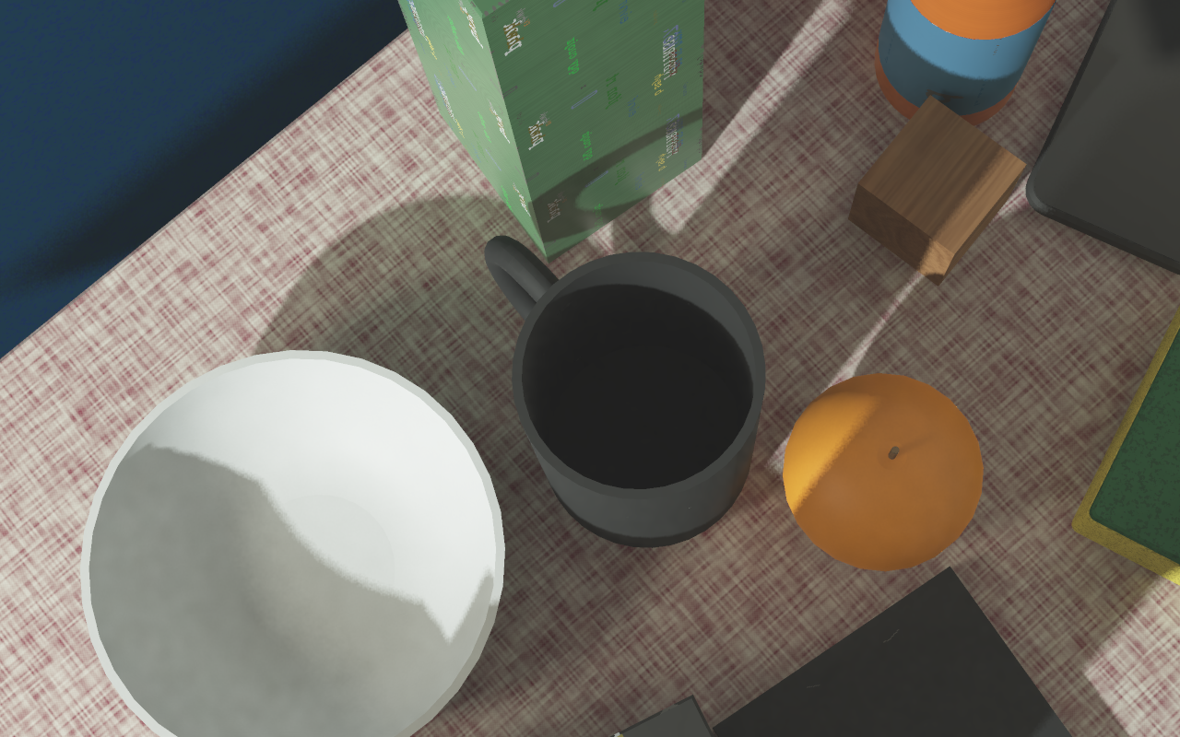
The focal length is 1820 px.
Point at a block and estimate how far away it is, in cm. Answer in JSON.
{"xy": [935, 190], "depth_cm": 62.3}
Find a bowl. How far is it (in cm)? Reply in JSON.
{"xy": [292, 554], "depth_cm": 64.4}
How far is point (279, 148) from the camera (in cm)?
68.3
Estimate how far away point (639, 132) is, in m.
0.602
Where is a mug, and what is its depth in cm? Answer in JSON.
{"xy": [634, 389], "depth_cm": 65.1}
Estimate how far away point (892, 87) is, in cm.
66.1
